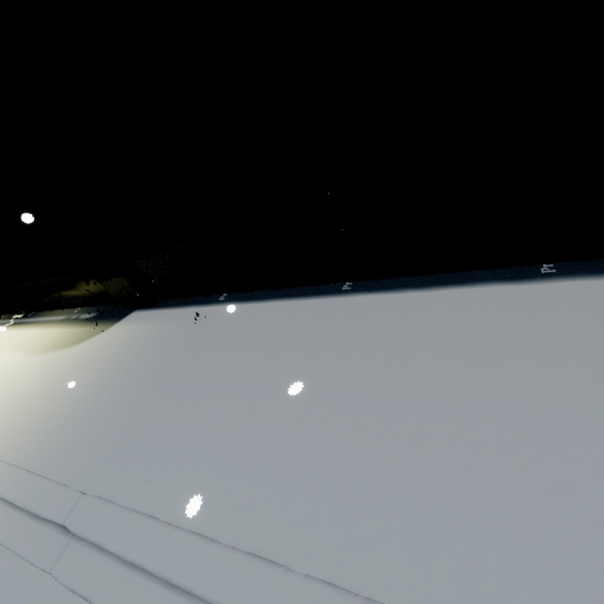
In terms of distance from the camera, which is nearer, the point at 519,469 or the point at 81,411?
the point at 519,469

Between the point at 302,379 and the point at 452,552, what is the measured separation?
2121 millimetres

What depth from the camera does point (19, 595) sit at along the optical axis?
3.35 metres

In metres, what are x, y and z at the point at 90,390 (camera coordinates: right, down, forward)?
(-3.69, 1.54, 5.27)

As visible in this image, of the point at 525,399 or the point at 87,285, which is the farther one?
the point at 87,285

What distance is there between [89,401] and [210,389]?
244cm

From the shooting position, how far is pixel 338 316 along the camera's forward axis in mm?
4406

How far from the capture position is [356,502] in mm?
2613

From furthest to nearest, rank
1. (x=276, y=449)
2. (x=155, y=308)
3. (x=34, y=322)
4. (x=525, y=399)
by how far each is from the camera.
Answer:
(x=34, y=322) → (x=155, y=308) → (x=276, y=449) → (x=525, y=399)

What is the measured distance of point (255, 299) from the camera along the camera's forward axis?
18.1 feet

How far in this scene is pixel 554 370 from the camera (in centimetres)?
284

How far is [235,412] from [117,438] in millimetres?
1832

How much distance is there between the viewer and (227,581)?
2.50 metres

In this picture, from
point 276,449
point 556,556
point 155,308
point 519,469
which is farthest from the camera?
point 155,308

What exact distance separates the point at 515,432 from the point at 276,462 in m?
2.24

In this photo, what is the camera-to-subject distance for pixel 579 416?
8.23 ft

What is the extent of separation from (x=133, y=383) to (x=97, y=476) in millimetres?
1442

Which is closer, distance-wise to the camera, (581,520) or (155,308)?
(581,520)

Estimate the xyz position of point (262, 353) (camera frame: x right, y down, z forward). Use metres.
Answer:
(-0.57, 0.75, 4.41)

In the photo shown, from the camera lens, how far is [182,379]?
15.1 ft

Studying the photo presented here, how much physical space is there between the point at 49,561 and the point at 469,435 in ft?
15.6

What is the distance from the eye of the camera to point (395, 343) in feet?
12.1

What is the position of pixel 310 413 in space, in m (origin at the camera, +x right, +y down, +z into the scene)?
(0.10, 1.26, 3.41)
